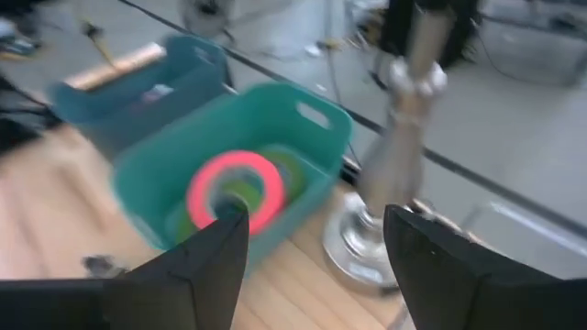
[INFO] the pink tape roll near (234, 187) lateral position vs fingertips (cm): left 9
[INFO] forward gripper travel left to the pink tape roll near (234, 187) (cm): 27
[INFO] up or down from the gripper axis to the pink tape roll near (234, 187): down
